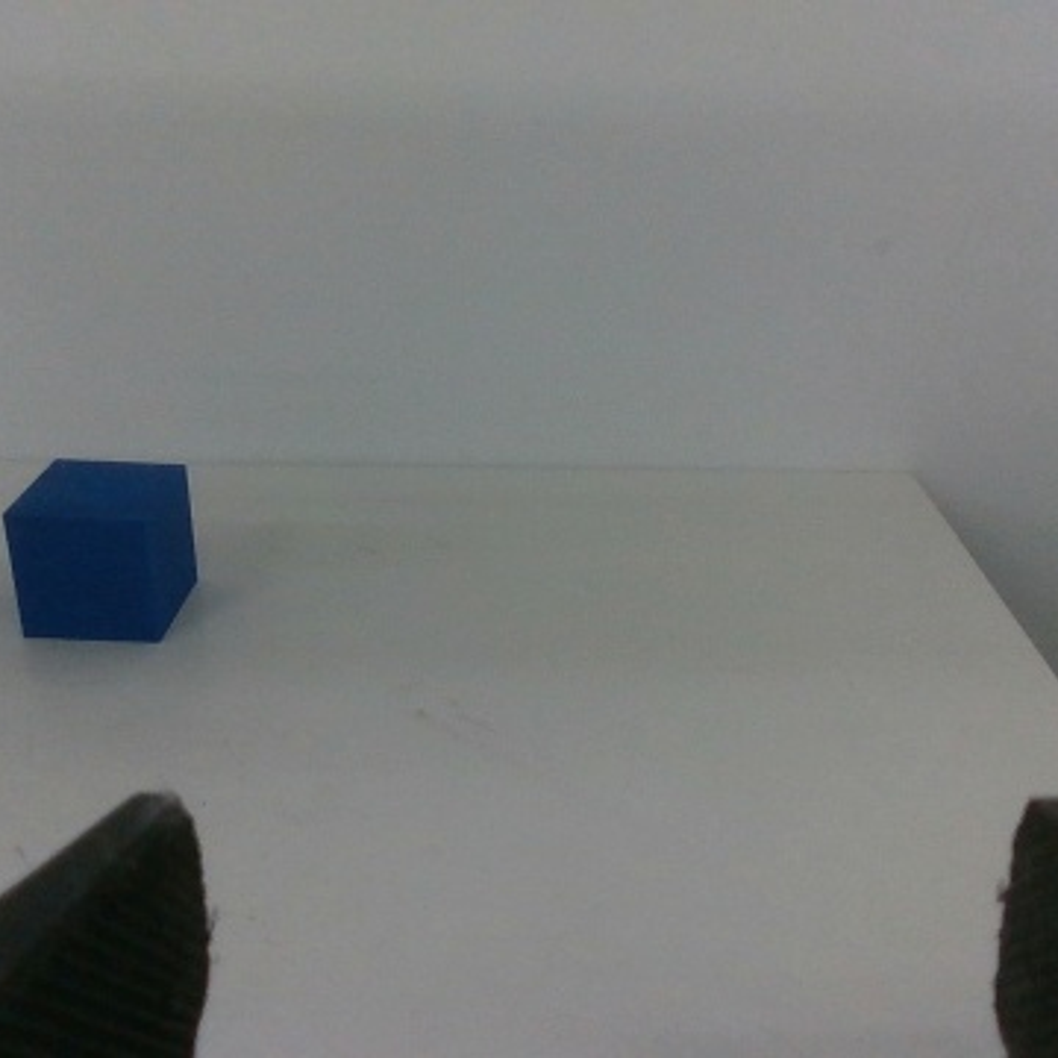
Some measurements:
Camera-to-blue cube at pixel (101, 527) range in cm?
47.6 centimetres

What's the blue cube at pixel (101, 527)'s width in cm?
6.8 centimetres

